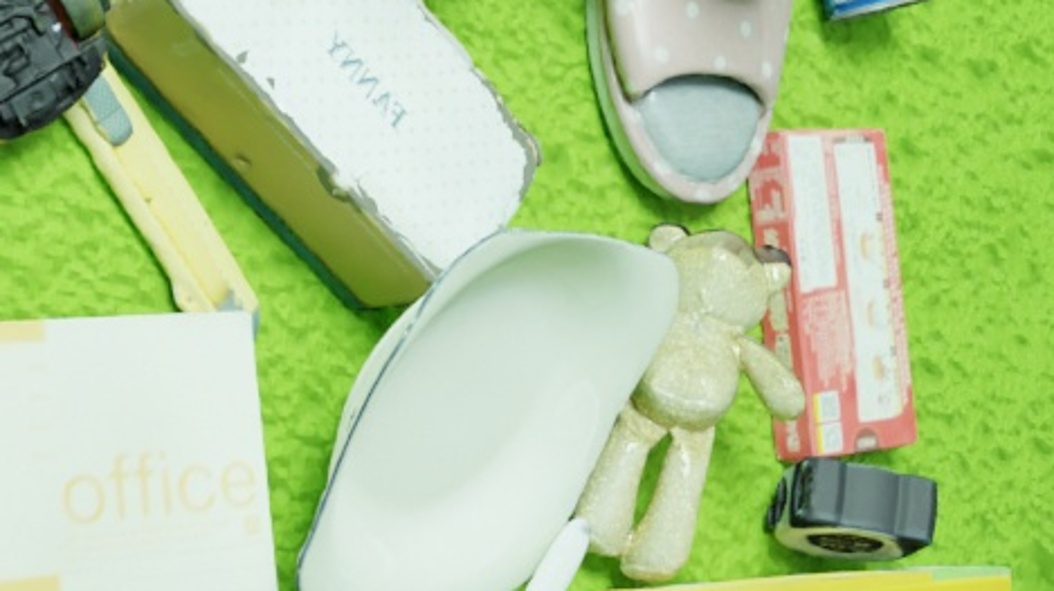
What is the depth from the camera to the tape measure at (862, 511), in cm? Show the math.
Opposite edges: (771, 499), (935, 528)
Physical span parallel to the image plane ≈ 7.5 cm
Span in the image = √((935 − 771)² + (528 − 499)²) = 167 px
Focal length ≈ 2060 px
Distance = focal length × physical span / span in the image = 2060 × 7.5 / 167 = 92.5 cm
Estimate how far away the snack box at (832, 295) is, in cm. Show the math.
Opposite edges: (811, 129), (847, 455)
Physical span parallel to the image plane ≈ 15.4 cm
Span in the image = √((847 − 811)² + (455 − 129)²) = 328 px
Distance = focal length × physical span / span in the image = 2060 × 15.4 / 328 = 96.7 cm
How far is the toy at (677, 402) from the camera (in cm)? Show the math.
Opposite edges: (733, 233), (643, 583)
Physical span parallel to the image plane ≈ 15.4 cm
Span in the image = √((733 − 643)² + (583 − 233)²) = 361 px
Distance = focal length × physical span / span in the image = 2060 × 15.4 / 361 = 87.9 cm
